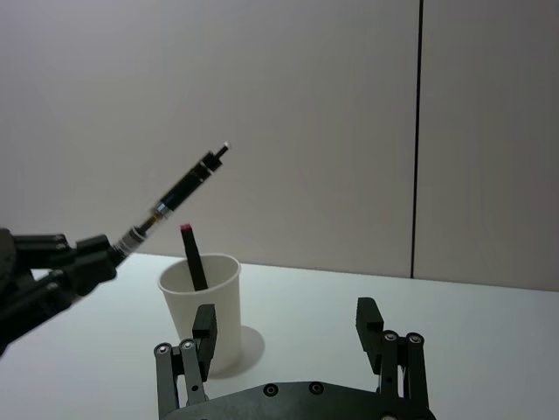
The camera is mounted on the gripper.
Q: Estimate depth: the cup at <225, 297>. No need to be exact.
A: I'd estimate 35 cm.
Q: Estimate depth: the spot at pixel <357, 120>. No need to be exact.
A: I'd estimate 47 cm.
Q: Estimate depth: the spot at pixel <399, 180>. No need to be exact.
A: I'd estimate 48 cm.
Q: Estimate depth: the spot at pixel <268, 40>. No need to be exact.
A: I'd estimate 48 cm.
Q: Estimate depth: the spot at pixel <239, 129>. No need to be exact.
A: I'd estimate 54 cm.
